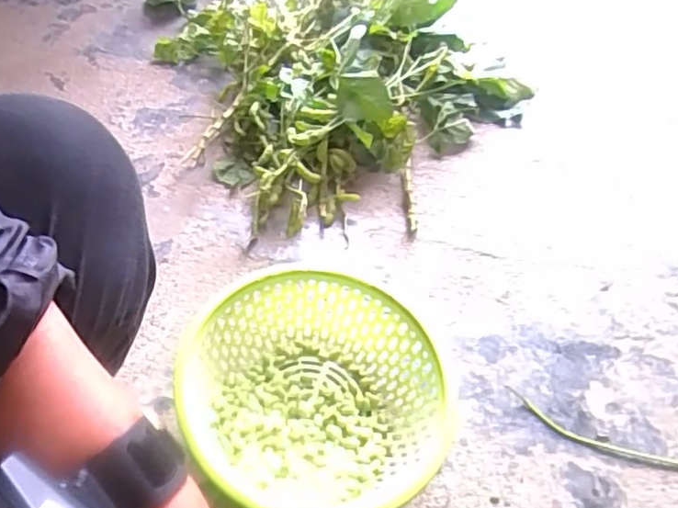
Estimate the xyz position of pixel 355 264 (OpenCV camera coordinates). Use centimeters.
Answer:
(2.1, 1.4, 86.8)

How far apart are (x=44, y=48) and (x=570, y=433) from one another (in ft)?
3.260

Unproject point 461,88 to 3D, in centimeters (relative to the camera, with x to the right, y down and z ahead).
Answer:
(19.2, -26.4, 103.5)

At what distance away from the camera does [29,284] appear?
0.253 meters

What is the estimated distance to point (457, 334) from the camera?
80.9cm

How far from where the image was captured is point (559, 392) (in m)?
0.777

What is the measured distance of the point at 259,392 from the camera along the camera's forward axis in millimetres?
711

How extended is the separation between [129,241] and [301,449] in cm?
37.5

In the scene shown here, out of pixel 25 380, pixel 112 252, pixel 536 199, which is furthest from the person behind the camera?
pixel 536 199

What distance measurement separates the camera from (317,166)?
0.915 m

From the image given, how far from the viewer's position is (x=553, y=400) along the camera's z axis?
76.9 cm

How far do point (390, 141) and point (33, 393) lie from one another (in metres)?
0.776

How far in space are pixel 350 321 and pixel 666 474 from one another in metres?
0.374

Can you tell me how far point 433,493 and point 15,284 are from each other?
552mm

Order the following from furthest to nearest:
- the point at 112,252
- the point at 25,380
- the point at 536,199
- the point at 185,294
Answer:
the point at 536,199, the point at 185,294, the point at 112,252, the point at 25,380

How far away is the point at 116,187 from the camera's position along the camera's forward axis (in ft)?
1.220

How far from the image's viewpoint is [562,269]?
0.896 metres

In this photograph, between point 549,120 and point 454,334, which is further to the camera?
point 549,120

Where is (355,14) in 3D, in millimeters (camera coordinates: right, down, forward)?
(25, -414, 1097)

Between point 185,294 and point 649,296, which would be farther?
point 649,296

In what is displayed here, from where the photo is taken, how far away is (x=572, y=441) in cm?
74.4

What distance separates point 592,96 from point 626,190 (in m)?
0.206

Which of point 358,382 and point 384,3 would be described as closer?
point 358,382
